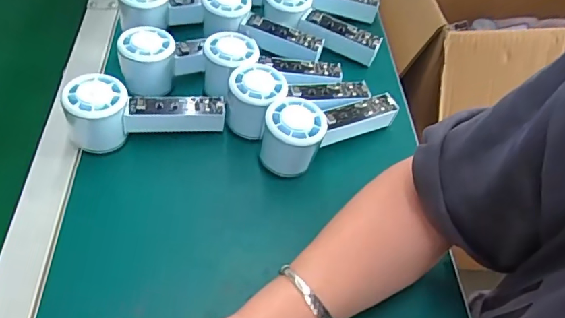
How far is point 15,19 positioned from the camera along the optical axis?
2.425 feet

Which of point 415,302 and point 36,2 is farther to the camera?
point 36,2

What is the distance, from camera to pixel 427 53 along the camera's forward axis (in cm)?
63.4

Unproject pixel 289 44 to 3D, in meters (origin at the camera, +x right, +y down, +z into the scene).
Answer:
(0.008, -0.137, 0.563)

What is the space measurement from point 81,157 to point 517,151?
1.267ft

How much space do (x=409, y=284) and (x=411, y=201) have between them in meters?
0.070

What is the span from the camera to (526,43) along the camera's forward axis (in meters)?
0.606

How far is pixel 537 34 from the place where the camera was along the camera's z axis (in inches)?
23.64

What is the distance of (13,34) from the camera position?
29.94 inches

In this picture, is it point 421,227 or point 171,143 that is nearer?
point 421,227

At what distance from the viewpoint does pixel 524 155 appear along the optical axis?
10.64 inches

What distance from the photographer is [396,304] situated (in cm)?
37.7

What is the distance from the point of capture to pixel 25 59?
2.607 feet

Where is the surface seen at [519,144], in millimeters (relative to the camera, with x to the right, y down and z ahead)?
(138, -8, 274)

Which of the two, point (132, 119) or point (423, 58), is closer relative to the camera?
point (132, 119)

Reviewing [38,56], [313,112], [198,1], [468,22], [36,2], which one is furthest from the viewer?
[468,22]

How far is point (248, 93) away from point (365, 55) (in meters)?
0.189

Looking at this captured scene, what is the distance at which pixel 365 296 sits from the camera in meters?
0.366

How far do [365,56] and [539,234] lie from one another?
34.6 cm

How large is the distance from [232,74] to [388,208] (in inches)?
8.28

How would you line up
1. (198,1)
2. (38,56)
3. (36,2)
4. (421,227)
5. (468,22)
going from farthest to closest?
1. (468,22)
2. (38,56)
3. (36,2)
4. (198,1)
5. (421,227)

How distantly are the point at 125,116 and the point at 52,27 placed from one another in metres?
0.381

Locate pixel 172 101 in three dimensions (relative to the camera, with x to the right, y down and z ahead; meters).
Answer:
(-0.110, -0.058, 0.474)
